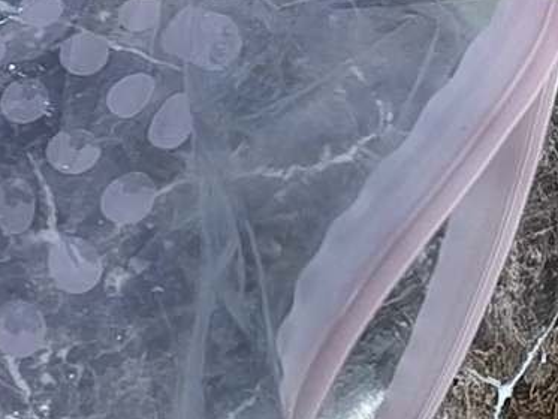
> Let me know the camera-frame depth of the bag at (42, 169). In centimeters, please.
25.4 centimeters
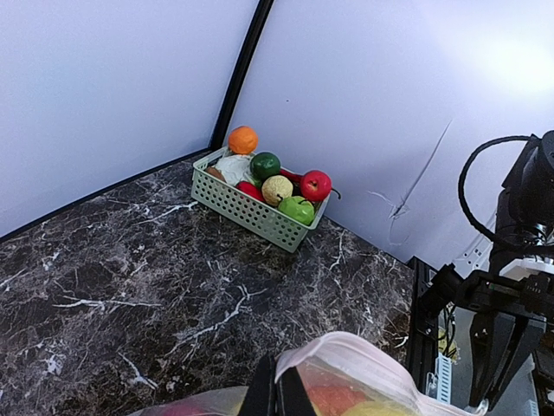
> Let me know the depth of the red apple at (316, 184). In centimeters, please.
68.1 centimeters
